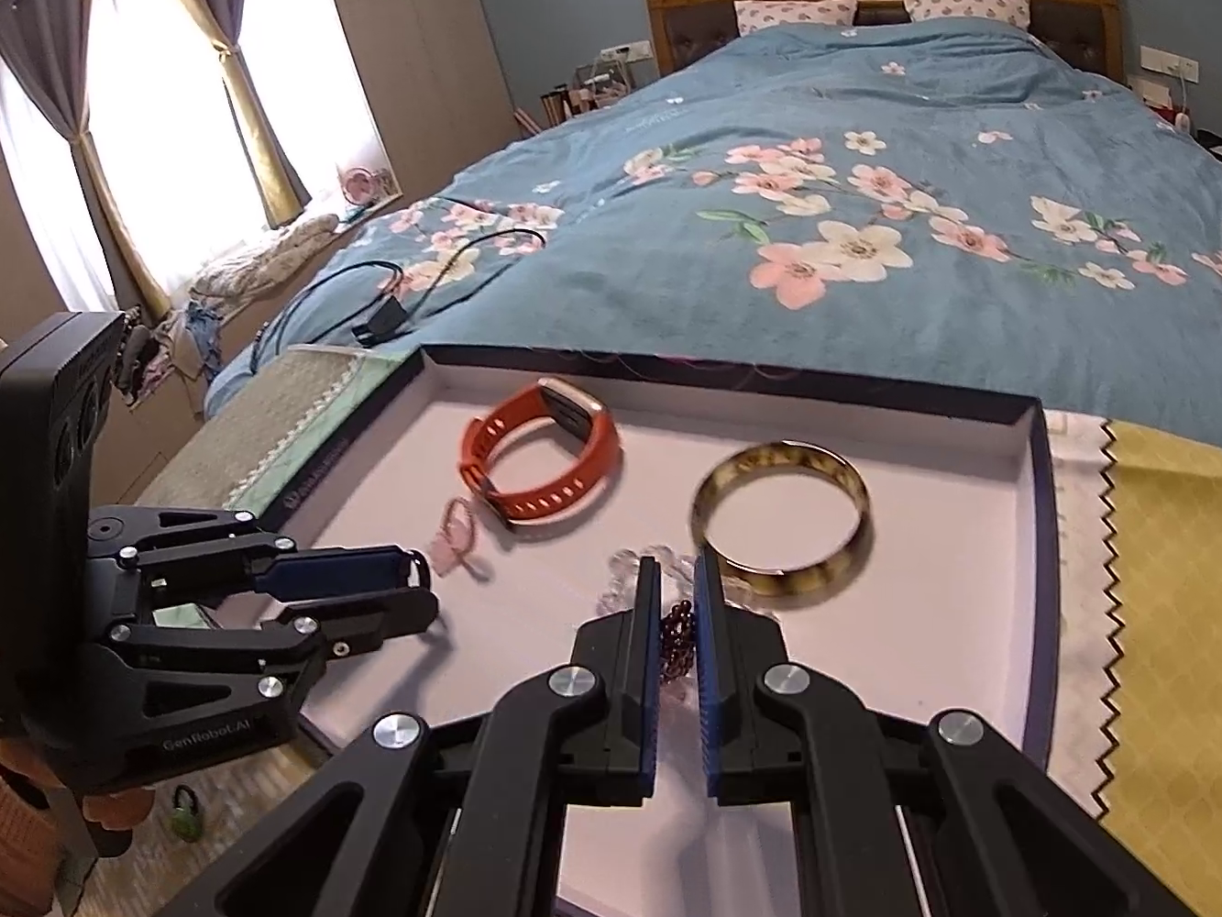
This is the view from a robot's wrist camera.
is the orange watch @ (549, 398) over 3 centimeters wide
Yep
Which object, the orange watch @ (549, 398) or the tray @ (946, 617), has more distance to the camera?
The orange watch
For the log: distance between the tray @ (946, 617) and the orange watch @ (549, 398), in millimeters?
177 millimeters
